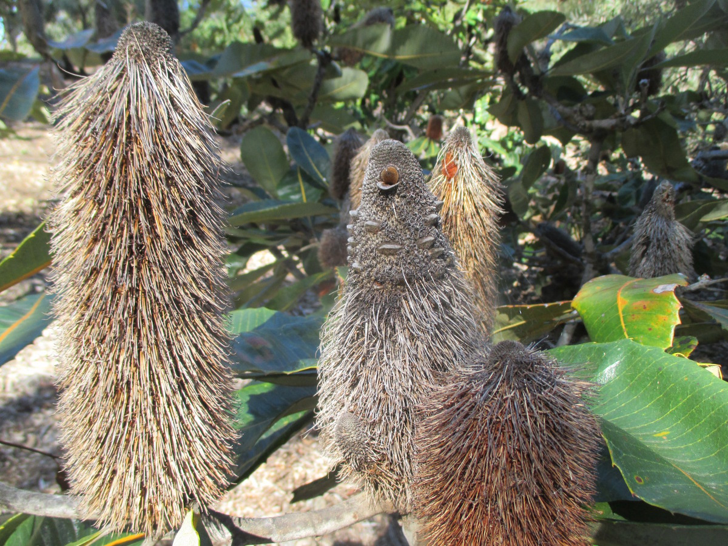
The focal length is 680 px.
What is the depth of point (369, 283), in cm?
33.3
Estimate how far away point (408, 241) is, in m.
0.33
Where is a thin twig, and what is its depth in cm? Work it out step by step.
Pixel: (316, 87)
Edge pixels: (303, 128), (325, 51)
Apparent size = sqrt((325 - 303)^2 + (128 - 51)^2) = 80 px
Real size: about 8.6 cm
Distance from the camera = focal length * real size / apparent size = 680 * 8.6 / 80 = 73.1 cm
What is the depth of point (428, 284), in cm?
33.6
